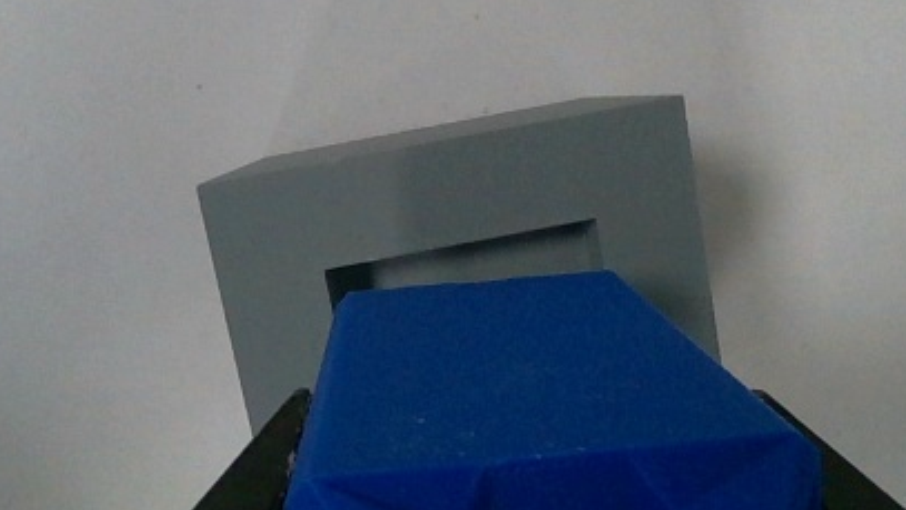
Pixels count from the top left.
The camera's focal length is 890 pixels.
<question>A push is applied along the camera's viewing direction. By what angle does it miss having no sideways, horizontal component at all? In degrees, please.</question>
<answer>around 9°</answer>
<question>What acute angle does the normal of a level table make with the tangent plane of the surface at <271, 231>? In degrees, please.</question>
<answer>around 89°</answer>
